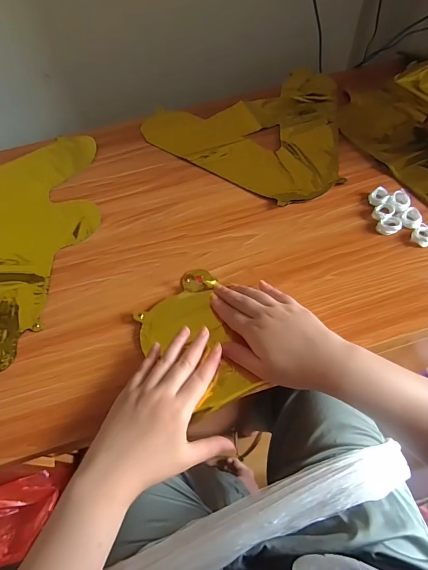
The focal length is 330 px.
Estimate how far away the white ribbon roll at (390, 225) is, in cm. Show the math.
Edges: (376, 230), (402, 221)
Physical size ≈ 3.8 cm
Size in the image = √((402 − 376)² + (230 − 221)²) = 28 px
Depth = focal length × physical size ÷ size in the image = 330 × 3.8 ÷ 28 = 44.8 cm
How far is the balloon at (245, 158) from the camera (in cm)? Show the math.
Edges: (145, 140), (336, 84)
Physical size ≈ 36.9 cm
Size in the image = √((336 − 145)² + (140 − 84)²) = 199 px
Depth = focal length × physical size ÷ size in the image = 330 × 36.9 ÷ 199 = 61.2 cm
